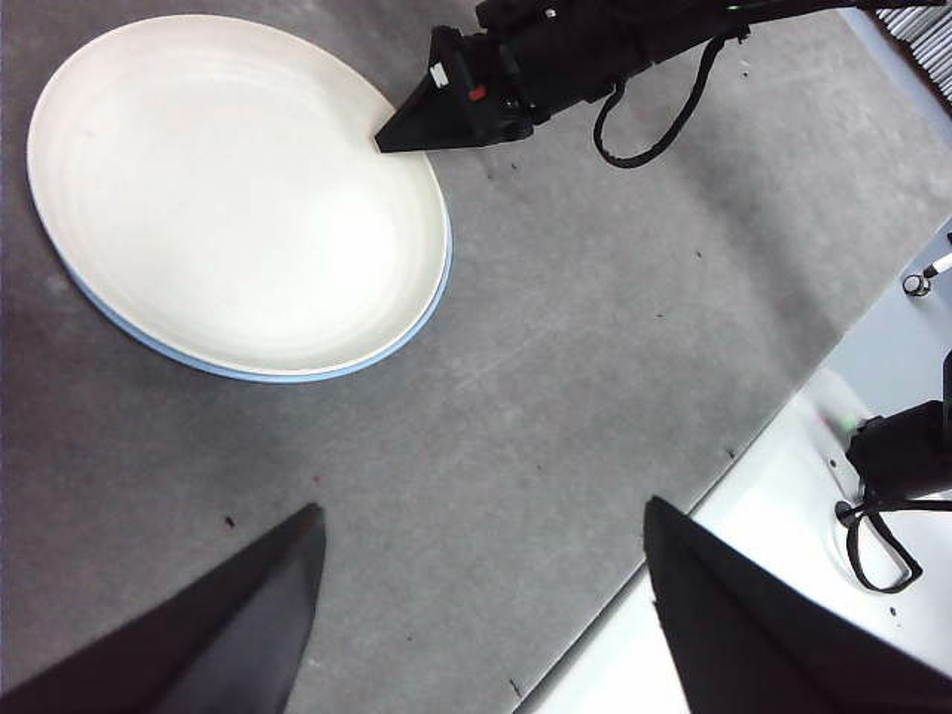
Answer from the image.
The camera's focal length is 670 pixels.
To grasp the white plate at (223, 204), the jaws have to slide left.
Looking down the gripper's axis, the fingertips are behind the white plate at (223, 204) by 258 mm.
To point straight at the white plate at (223, 204), the robot's hand shifts in its camera picture up.
